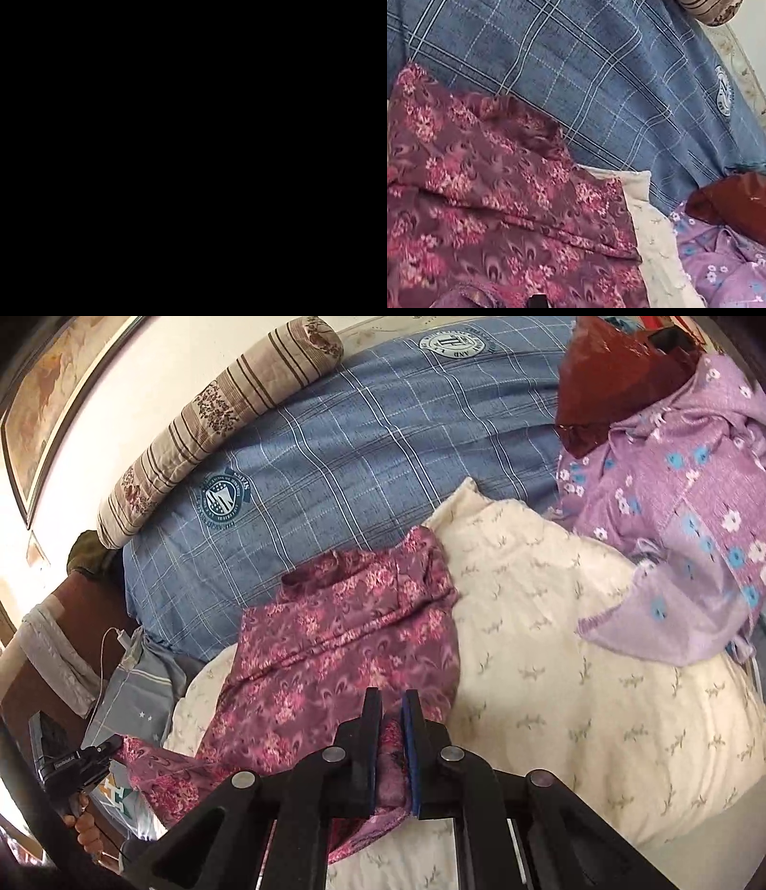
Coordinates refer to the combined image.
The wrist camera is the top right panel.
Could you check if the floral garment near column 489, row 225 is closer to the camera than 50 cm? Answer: yes
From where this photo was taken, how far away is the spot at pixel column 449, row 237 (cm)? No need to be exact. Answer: 27 cm
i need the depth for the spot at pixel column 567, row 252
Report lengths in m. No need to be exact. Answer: 0.38 m
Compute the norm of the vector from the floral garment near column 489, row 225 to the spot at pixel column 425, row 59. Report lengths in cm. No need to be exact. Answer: 29 cm
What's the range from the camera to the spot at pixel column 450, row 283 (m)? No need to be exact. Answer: 0.23 m
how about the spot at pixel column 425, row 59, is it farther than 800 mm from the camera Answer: no
